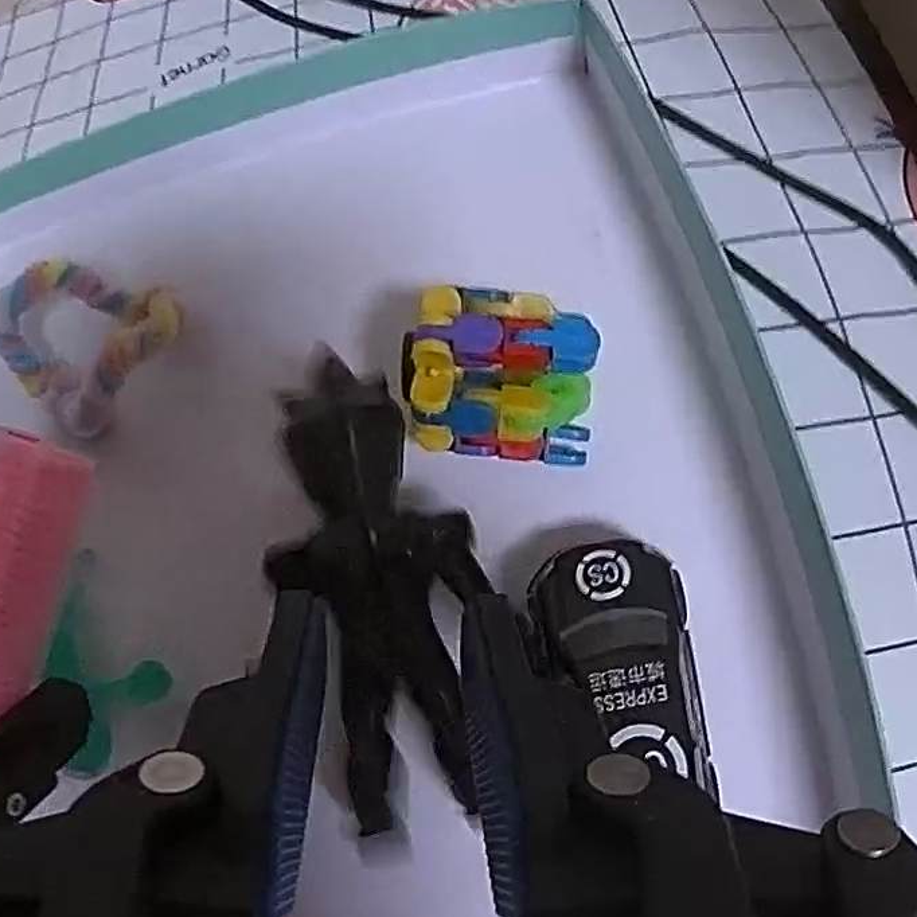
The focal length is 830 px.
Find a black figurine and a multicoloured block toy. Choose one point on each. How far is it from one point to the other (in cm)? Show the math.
Black figurine: pixel (371, 558), depth ≈ 17.5 cm
Multicoloured block toy: pixel (499, 370), depth ≈ 17.5 cm
Offset across the image ≈ 4.9 cm
Depth offset = 17.5 − 17.5 = 0.0 cm
Total distance = √(offset across the image² + depth offset²) = √(4.9² + 0.0²) = 4.9 cm
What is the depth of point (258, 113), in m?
0.25
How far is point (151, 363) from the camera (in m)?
0.24
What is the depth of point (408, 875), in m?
0.16
